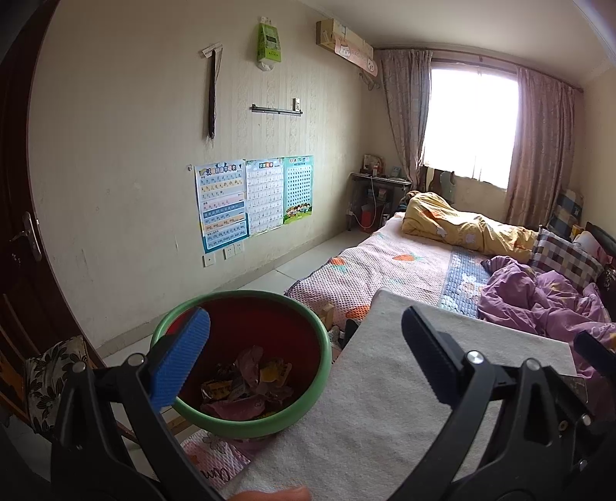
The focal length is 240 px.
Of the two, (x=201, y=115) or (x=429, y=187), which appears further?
(x=429, y=187)

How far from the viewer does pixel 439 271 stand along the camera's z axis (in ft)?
3.930

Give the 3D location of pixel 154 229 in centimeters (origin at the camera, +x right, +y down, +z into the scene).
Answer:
(-85.7, -7.3, 114.5)

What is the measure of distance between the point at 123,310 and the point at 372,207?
8.950 feet

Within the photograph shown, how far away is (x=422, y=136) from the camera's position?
2.311 metres

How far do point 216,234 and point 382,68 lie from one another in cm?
270.4

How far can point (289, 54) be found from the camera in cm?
145.2

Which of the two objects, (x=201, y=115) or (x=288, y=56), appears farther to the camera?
(x=288, y=56)

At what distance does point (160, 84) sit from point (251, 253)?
1366 mm

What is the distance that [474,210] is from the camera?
7.399 ft

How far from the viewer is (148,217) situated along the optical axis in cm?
109.5

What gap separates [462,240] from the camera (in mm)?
1442

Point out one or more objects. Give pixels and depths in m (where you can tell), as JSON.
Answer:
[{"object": "dark door", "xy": [19, 231]}, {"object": "cushioned chair", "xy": [46, 378]}, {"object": "grey-white cloth", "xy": [369, 416], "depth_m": 0.233}]

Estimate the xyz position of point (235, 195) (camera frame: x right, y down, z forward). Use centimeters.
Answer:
(-48.1, -31.6, 154.2)

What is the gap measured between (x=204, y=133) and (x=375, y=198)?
2.178m

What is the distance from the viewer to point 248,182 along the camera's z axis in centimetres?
160.0

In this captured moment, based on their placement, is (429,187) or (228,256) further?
(429,187)

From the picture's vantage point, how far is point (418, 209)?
5.415 ft
